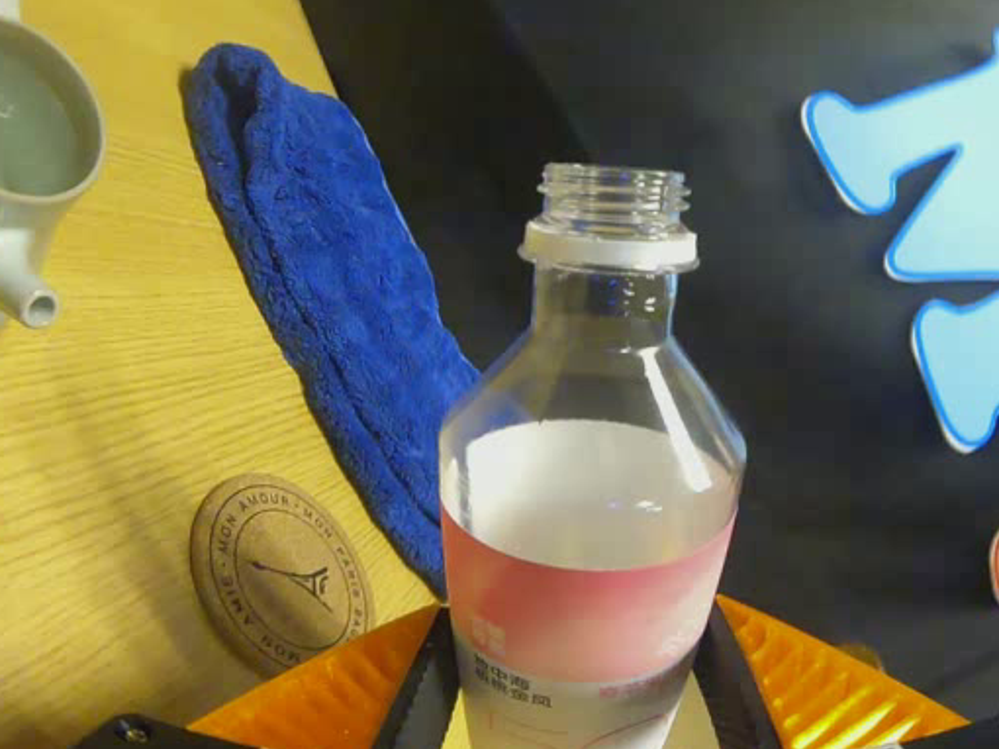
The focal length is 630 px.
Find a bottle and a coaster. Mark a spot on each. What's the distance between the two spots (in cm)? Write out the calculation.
Bottle: at (590, 446), depth ~ 9.8 cm
Coaster: at (277, 569), depth ~ 17.7 cm
Gap across the image ~ 12.0 cm
Depth gap = 17.7 - 9.8 = 7.9 cm
Distance = sqrt(gap across the image**2 + depth gap**2) = sqrt(12.0**2 + 7.9**2) = 14.4 cm
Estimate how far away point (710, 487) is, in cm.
10.2
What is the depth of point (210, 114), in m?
0.28
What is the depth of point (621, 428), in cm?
10.0
